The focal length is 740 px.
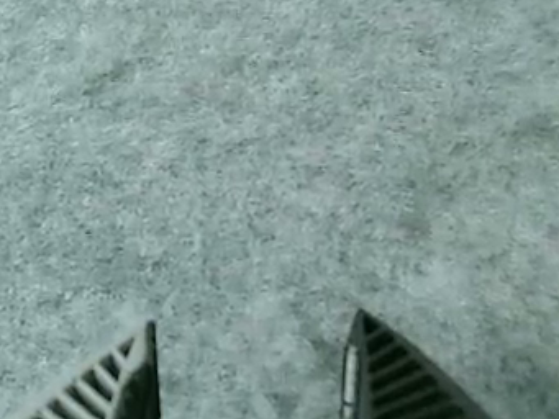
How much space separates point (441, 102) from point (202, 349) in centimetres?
9.4

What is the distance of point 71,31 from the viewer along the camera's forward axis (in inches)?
10.21

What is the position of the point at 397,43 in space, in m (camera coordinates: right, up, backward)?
(0.035, 0.049, -0.222)

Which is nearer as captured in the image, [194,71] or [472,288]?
[472,288]

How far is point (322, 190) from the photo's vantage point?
0.202 meters

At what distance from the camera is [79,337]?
193 millimetres

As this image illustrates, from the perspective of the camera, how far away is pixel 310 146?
0.210 meters

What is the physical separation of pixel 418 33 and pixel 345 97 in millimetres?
30

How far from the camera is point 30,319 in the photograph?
0.200m

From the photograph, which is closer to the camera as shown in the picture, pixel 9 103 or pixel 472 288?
pixel 472 288

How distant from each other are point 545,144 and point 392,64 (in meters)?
0.051

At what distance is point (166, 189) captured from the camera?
0.702ft

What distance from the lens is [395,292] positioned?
0.181 m

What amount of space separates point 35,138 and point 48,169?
0.015 m

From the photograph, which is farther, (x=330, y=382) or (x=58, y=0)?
(x=58, y=0)

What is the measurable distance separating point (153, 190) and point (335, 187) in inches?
2.12

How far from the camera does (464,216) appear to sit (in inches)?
7.33

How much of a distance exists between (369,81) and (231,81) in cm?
4.3

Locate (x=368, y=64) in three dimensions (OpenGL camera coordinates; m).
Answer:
(0.026, 0.043, -0.221)

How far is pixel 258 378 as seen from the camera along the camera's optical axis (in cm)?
17.8

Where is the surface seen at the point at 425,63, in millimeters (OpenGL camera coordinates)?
(42, 42, -216)
